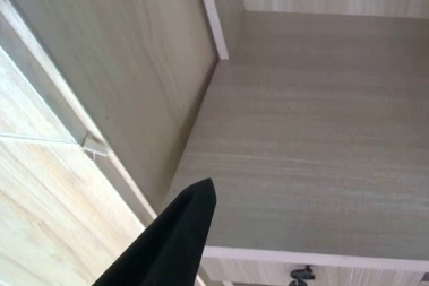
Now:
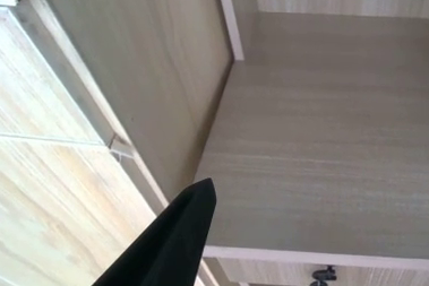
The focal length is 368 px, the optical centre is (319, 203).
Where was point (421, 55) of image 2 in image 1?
[406, 55]
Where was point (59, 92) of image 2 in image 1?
[27, 89]
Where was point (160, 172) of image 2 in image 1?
[138, 170]
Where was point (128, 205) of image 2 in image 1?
[106, 203]
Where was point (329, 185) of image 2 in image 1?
[308, 185]
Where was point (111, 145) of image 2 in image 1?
[84, 143]
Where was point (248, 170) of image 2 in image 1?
[227, 169]
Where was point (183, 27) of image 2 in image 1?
[162, 26]
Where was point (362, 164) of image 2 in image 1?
[342, 163]
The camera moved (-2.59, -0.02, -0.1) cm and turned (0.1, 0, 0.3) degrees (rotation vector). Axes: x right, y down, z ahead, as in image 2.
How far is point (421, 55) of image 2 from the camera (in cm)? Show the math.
Match in image 1: (406, 55)
Lens distortion: small
Corrected for the turn = (406, 55) rotated by (-0.1, 0, -0.3) degrees = (405, 55)
Shift in x = 405 - 421 = -16 px
Pixels from centre = 405 - 319 = 86 px
Depth = (focal length × move right - pixels from centre × move ahead) / shift = (368 × (-2.59) - 86 × (-0.1)) / (-16) = (-953.12 - (-8.6)) / (-16) = -944.52 / (-16) = 59.0 cm
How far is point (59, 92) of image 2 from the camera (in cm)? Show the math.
Match in image 1: (27, 89)
Lens distortion: too large to triangulate
Depth by eye ≈ 29.4 cm
